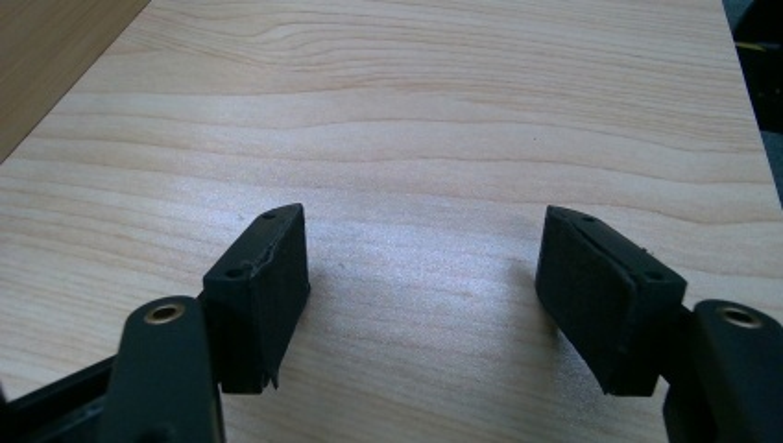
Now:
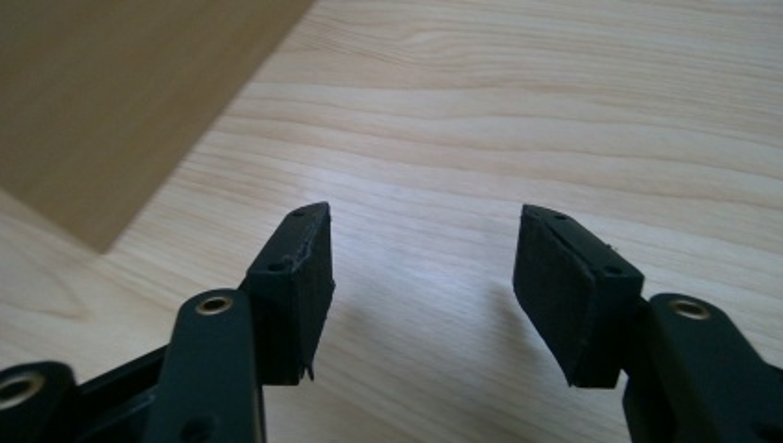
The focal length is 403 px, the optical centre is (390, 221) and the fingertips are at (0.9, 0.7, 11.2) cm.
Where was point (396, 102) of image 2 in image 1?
[245, 110]
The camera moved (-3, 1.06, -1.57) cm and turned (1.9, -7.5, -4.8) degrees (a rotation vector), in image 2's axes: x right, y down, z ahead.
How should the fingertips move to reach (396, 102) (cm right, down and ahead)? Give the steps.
Match in image 1: (245, 110)
Lens distortion: small
Without the rotation = (245, 110) rotated by (-1.9, 7.5, 4.8) degrees = (312, 119)
Parallax in x = 312 − 396 = -84 px
Pixels from centre = 312 − 390 = -78 px
Depth = (focal length × move right − pixels from centre × move ahead) ÷ parallax = (403 × (-3) − (-78) × (-1.57)) ÷ (-84) = (-1209 − 122.46) ÷ (-84) = -1331.46 ÷ (-84) = 15.9 cm
Right of the camera = (x − centre x) × depth ÷ focal length = (396 − 390) × 15.9 ÷ 403 = 0.2 cm
Down from the camera = (y − centre y) × depth ÷ focal length = (102 − 221) × 15.9 ÷ 403 = -4.7 cm
From the fingertips = (right, down, depth) − fingertips = (0.2, -4.7, 15.9) − (0.9, 0.7, 11.2) = (-0.7, -5.4, 4.7) cm
Between the fingers? no
